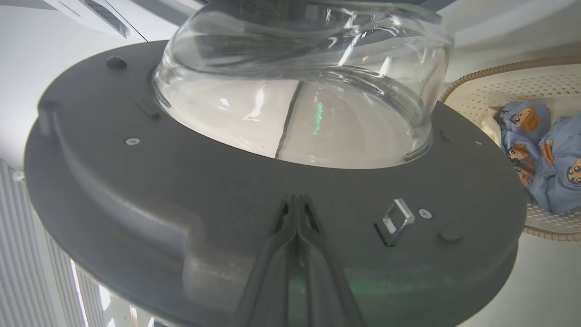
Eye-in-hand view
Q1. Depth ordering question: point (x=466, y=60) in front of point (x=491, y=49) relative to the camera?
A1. no

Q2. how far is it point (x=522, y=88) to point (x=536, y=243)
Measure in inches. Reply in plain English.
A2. Around 11.3in.

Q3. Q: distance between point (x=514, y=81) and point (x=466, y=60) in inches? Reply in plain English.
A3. Around 3.9in.

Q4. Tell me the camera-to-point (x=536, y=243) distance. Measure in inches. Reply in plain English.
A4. 15.5in, roughly.

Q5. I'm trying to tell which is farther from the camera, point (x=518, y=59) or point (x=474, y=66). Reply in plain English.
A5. Point (x=474, y=66) is more distant.

